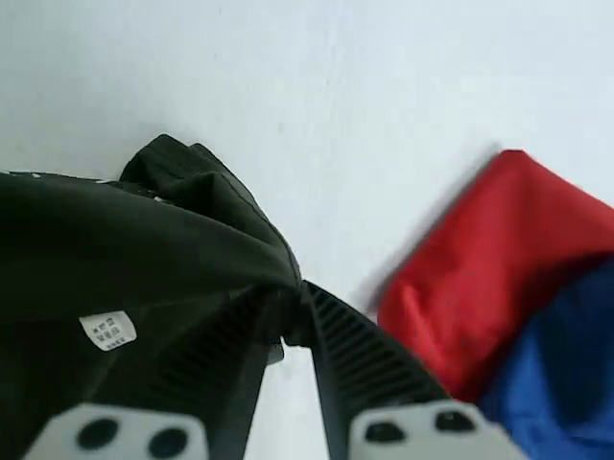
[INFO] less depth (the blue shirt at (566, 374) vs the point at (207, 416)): point at (207, 416)
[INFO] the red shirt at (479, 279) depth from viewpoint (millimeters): 245
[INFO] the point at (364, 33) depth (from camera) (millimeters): 260
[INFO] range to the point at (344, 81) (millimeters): 260
